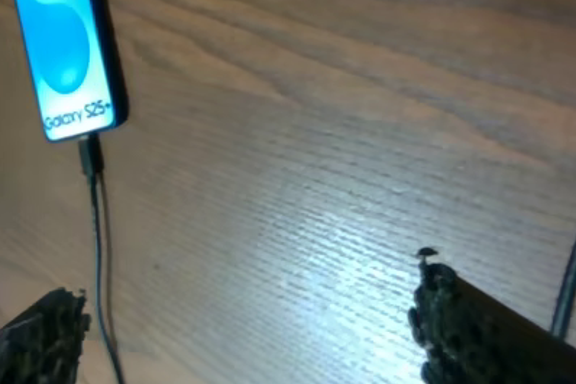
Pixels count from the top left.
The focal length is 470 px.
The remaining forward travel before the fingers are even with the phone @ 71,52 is 210 mm.
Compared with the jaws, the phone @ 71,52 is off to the left.
